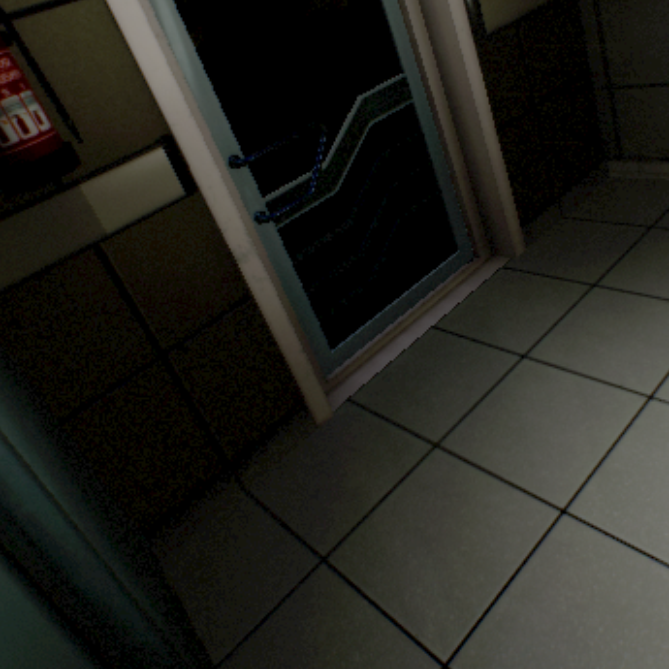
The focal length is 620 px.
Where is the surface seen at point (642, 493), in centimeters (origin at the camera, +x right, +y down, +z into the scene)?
(84, 42, 167)

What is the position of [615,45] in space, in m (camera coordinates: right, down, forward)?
(1.38, -1.42, 2.75)

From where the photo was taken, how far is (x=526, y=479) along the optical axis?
1.86 metres

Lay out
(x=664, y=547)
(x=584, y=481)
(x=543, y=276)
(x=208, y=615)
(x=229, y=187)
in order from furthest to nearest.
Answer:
(x=543, y=276) → (x=229, y=187) → (x=208, y=615) → (x=584, y=481) → (x=664, y=547)

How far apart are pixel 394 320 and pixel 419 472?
0.87m

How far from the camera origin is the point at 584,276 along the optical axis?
2558 millimetres

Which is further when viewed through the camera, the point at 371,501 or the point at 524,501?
the point at 371,501

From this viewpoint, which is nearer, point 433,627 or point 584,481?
point 433,627

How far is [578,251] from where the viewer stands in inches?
108

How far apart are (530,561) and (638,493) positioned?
0.35 m

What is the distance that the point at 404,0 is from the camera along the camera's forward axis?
234cm

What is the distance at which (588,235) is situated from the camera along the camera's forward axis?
2.81 meters

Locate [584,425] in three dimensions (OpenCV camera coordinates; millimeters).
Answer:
(796, 278, 1926)

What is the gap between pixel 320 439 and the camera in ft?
7.80

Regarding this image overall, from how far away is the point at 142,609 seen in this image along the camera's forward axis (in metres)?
1.27

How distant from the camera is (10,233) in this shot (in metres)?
1.66

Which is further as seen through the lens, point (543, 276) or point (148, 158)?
point (543, 276)

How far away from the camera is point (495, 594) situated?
1.63 metres

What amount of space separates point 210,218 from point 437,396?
1.03 meters

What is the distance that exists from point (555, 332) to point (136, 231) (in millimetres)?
1535

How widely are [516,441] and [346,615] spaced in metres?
0.71

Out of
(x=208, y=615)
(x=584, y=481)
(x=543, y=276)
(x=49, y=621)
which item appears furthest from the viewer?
(x=543, y=276)

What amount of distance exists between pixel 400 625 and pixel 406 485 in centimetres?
45
